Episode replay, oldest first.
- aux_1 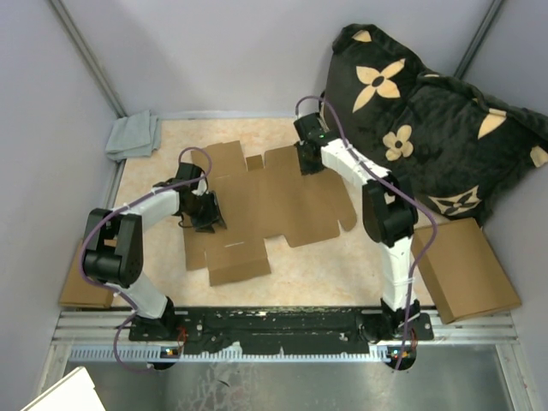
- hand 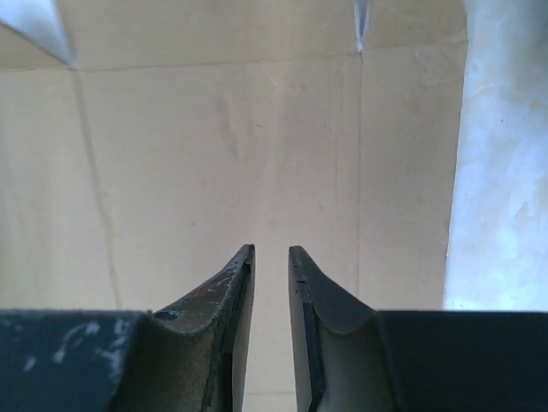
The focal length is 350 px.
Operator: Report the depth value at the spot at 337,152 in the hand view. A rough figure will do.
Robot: 23 centimeters or so.
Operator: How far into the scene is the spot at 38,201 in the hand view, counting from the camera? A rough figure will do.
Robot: Approximately 24 centimeters.
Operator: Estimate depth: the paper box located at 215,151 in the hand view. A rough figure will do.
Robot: Roughly 23 centimeters from the viewpoint.
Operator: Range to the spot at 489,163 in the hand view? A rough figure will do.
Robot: The depth is 23 centimeters.
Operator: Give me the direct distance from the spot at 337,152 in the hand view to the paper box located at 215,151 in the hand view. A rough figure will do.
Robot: About 8 centimeters, straight-line.
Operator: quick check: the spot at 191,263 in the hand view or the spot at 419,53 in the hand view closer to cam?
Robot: The spot at 419,53 in the hand view is closer to the camera.
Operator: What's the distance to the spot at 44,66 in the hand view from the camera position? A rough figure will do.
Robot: 22 centimeters or so.
